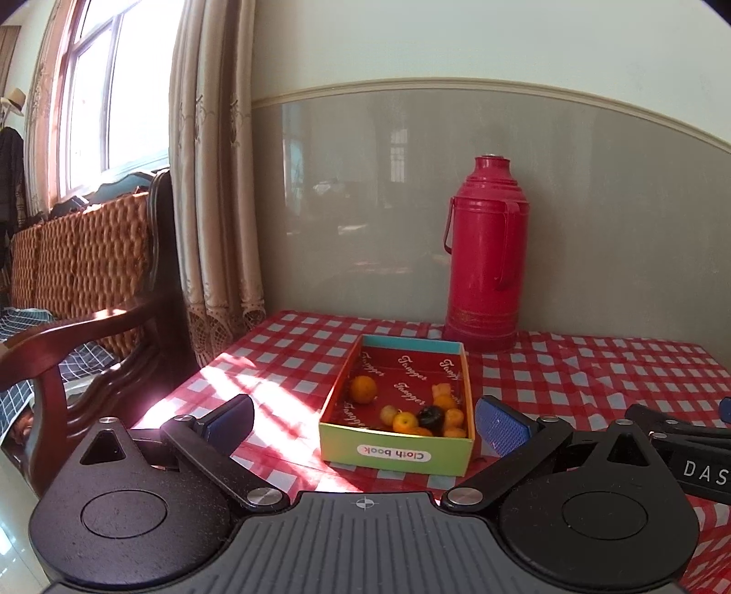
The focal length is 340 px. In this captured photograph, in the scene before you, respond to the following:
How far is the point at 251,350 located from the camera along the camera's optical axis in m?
0.620

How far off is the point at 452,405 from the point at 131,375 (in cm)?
74.0

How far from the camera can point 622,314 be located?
636 mm

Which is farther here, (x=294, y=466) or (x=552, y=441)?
(x=294, y=466)

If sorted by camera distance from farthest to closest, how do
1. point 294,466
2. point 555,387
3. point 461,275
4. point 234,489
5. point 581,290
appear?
point 581,290
point 461,275
point 555,387
point 294,466
point 234,489

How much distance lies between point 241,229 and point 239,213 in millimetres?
37

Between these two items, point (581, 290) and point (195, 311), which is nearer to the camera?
point (581, 290)

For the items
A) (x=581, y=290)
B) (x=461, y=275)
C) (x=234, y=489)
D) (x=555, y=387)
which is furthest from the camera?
(x=581, y=290)

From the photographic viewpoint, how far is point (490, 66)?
1.830 feet

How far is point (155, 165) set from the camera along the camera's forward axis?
92.3 centimetres

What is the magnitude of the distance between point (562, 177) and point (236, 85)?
0.754 meters

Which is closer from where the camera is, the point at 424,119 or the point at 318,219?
the point at 424,119

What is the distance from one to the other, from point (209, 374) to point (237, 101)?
1.972 feet

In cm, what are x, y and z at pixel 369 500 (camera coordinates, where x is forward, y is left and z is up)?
(6.1, -0.1, -3.7)

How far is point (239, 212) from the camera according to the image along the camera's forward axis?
732 millimetres

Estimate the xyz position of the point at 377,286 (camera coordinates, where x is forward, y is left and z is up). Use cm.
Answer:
(78.5, -2.8, 6.6)

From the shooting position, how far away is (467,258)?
58.1 cm

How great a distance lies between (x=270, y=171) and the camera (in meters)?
0.765

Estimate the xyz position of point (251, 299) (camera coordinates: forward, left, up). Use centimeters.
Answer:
(80.9, 27.9, 4.0)

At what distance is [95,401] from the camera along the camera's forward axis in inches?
22.94

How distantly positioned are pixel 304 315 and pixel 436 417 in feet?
1.576

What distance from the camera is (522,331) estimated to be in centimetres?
69.2

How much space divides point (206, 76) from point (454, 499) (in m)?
0.851
